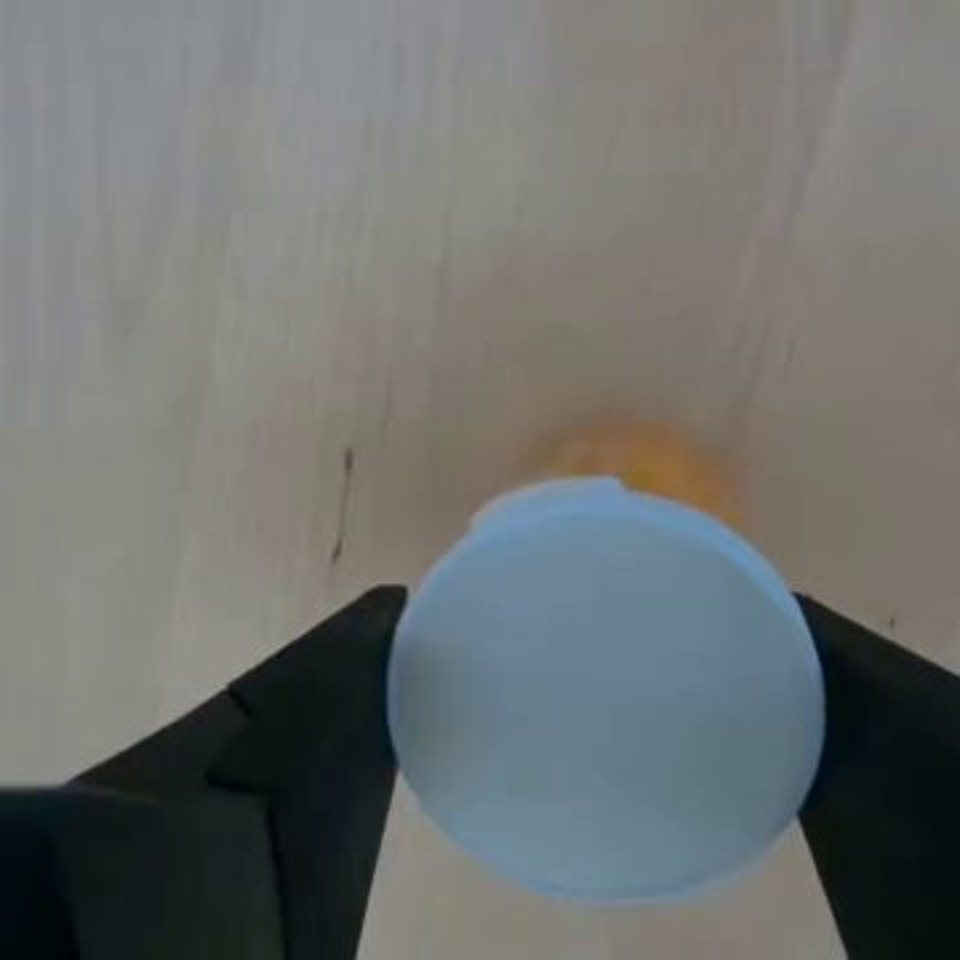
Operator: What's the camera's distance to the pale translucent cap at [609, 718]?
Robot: Around 8.7 cm.
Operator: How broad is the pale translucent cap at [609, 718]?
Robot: Just about 4.5 cm.
